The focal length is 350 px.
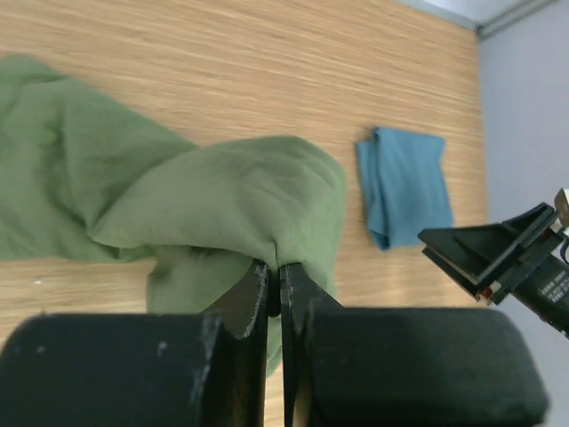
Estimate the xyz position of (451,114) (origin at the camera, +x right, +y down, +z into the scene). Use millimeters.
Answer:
(292, -178, 610)

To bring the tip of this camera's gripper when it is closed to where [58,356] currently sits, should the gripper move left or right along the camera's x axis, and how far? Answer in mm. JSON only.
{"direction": "left", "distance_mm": 17}

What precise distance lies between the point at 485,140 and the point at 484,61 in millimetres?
179

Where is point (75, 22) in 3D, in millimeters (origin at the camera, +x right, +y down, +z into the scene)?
(-217, -199, 356)

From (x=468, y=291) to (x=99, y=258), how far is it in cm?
37.5

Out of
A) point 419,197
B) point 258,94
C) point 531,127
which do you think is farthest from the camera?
point 531,127

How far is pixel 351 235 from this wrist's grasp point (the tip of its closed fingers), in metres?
0.357

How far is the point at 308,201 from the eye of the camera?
6.04 inches

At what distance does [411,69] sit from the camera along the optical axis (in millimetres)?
574

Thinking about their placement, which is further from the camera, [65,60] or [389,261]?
[389,261]

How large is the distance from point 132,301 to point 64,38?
0.906 ft

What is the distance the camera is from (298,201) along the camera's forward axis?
0.498ft

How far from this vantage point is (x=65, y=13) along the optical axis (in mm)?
352

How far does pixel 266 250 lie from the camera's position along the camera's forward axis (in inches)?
5.07

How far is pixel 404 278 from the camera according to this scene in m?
0.532

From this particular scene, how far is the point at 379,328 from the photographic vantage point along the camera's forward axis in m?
0.033

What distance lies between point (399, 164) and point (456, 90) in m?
0.219

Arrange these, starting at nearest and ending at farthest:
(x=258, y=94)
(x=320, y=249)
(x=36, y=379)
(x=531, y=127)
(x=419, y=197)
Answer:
(x=36, y=379) → (x=320, y=249) → (x=258, y=94) → (x=419, y=197) → (x=531, y=127)

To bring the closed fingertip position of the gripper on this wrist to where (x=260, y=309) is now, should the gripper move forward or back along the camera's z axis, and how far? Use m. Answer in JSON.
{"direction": "back", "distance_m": 0.062}

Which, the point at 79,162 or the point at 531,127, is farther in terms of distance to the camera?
the point at 531,127

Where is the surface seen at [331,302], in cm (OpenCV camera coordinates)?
(1.2, 2.2, 9.1)

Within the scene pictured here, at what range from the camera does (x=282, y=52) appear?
1.521 feet

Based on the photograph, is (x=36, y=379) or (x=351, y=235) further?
(x=351, y=235)

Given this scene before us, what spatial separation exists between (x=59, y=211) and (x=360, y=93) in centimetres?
41.8

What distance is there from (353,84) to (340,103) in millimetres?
40

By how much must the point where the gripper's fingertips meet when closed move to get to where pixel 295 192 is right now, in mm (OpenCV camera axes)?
(8, -28, 7)

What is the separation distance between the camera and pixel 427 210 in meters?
0.534
